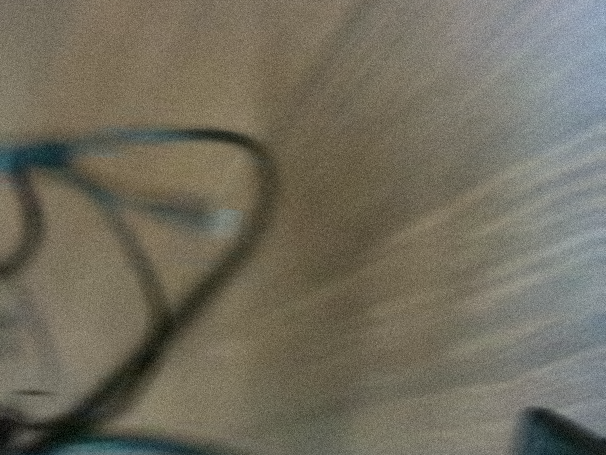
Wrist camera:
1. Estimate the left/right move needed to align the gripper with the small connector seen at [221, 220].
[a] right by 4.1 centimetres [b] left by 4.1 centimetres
[b] left by 4.1 centimetres
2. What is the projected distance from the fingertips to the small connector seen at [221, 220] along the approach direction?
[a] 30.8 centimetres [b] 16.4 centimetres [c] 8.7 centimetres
[a] 30.8 centimetres
